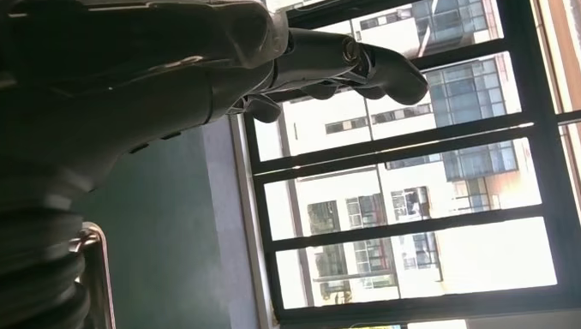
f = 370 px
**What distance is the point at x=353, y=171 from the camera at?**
3.07 metres

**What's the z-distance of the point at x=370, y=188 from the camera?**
3.00 metres

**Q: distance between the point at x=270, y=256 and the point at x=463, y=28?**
2.39 metres

